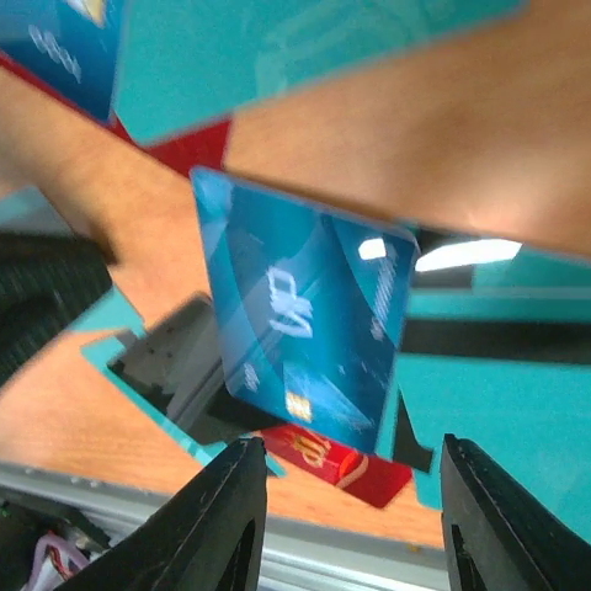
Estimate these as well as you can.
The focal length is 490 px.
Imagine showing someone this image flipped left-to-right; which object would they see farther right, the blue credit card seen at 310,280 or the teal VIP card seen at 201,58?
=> The teal VIP card
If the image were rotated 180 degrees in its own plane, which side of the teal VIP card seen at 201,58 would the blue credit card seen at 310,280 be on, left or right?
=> Left
